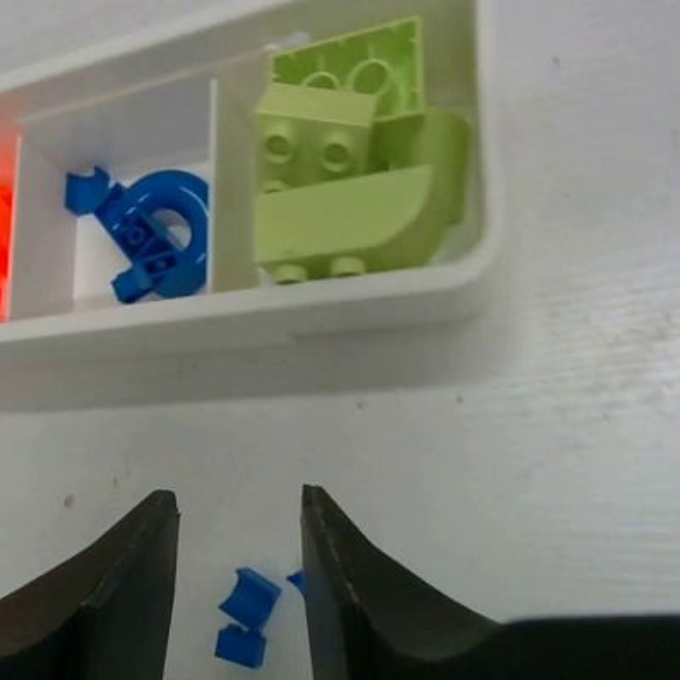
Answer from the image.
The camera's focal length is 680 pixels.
- Suppose a fan blew on the white platform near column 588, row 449 from the side that faces the centre of the picture. Which way would it get pushed, left or right?
(1) right
(2) left
- (1) right
- If a vertical line swept across the image from left to right, which would it hit last: the tiny blue brick near column 242, row 646 or the white platform?
(1) the tiny blue brick
(2) the white platform
- (2) the white platform
